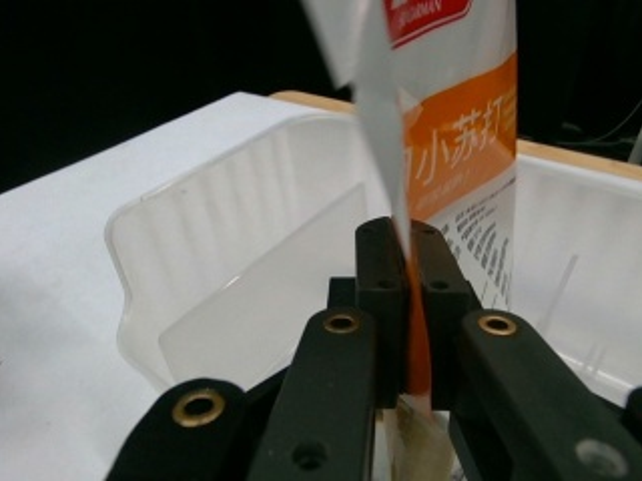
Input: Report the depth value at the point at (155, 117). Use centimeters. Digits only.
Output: 115.5
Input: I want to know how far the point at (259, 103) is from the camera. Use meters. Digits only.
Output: 0.498
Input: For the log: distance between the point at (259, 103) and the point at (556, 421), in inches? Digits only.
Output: 19.4
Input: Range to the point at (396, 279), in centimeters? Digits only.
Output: 8.1
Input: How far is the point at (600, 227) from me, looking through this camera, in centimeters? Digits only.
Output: 16.5
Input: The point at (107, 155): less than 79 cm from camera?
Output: yes
